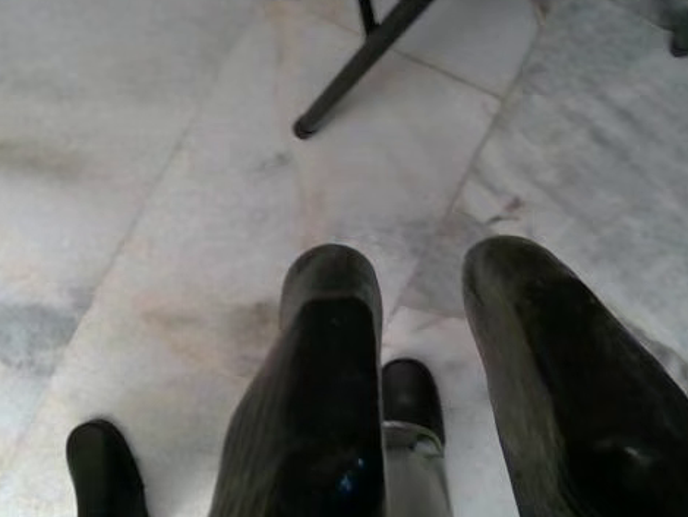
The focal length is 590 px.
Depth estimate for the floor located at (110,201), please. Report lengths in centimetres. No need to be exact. The depth is 70 centimetres.
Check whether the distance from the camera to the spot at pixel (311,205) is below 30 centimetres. Nope
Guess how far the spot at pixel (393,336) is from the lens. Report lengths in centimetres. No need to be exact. It's roughly 66 centimetres from the lens.
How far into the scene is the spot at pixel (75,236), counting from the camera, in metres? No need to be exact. I'd estimate 0.70 metres.
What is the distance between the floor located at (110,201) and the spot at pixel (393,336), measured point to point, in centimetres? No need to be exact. About 37 centimetres.
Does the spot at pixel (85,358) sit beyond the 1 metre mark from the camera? Nope
